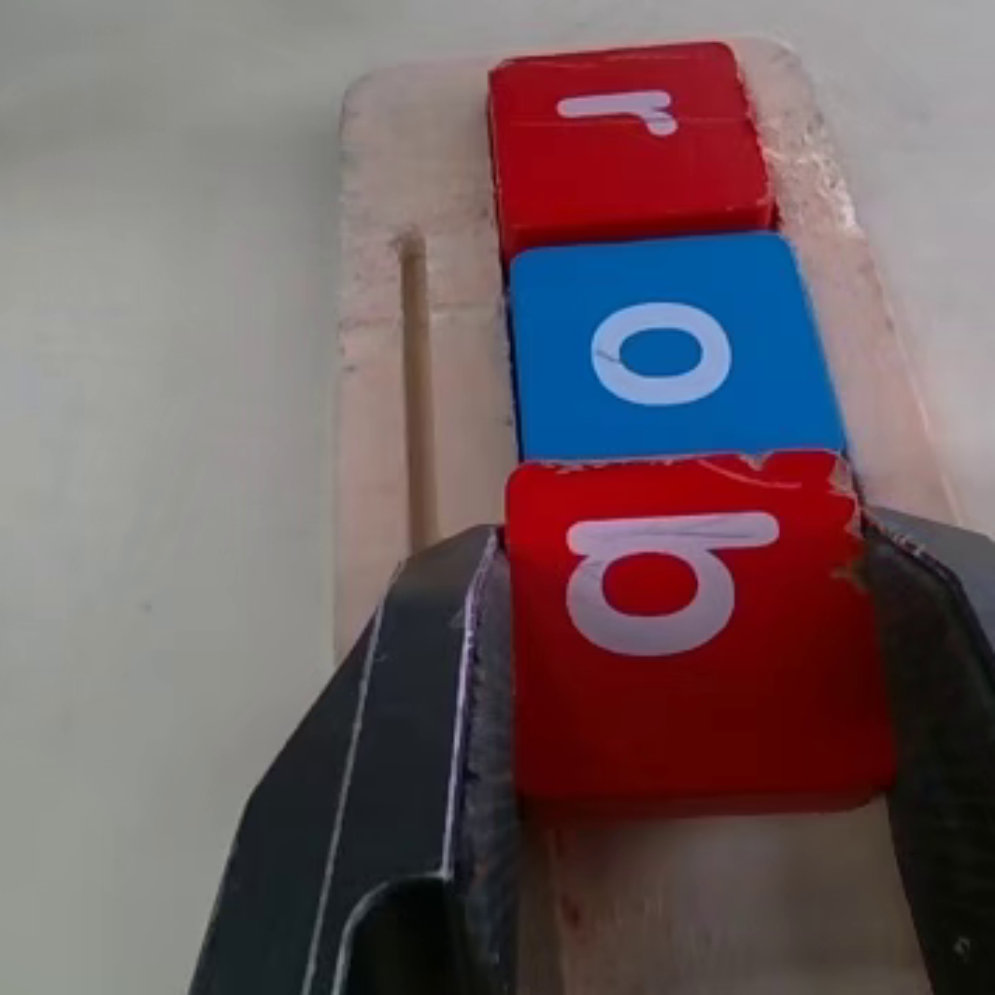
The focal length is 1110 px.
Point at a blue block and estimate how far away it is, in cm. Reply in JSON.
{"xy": [654, 346], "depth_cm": 10.8}
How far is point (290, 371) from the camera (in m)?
0.125
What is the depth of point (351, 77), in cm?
15.3
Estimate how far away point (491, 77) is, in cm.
13.4
